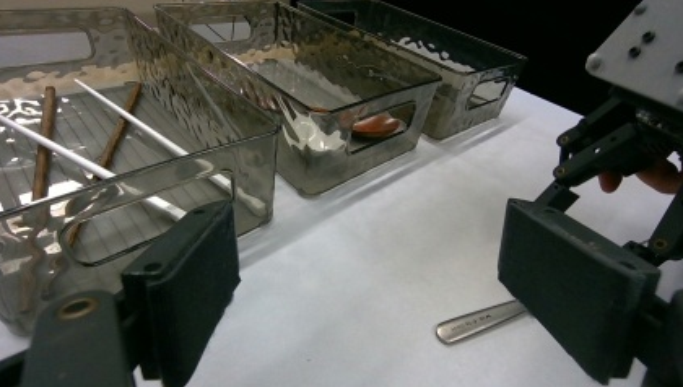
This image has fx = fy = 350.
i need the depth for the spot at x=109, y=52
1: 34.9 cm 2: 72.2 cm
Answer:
1
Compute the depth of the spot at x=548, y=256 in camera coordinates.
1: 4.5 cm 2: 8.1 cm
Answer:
2
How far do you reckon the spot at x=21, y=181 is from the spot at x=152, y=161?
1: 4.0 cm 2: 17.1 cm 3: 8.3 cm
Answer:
3
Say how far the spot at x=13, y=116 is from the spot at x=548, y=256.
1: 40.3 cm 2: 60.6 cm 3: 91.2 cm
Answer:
1
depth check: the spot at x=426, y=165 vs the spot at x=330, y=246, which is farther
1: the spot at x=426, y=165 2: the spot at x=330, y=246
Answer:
1
